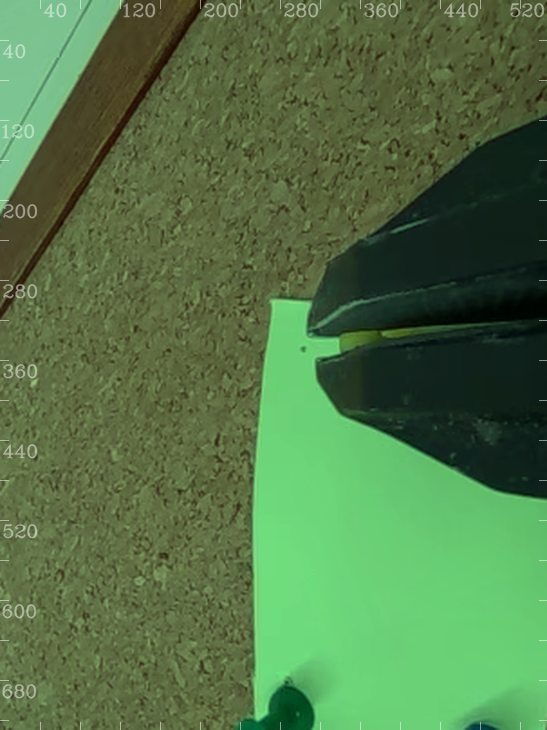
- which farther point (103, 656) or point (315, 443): Point (103, 656)
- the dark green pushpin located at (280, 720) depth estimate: 11.5 centimeters
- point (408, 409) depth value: 7.2 centimeters
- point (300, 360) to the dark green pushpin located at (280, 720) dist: 6.1 centimeters
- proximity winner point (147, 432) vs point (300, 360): Point (300, 360)
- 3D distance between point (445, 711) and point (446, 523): 2.9 centimeters
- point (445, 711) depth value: 10.4 centimeters
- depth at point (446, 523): 10.5 centimeters
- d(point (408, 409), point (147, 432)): 8.4 centimeters
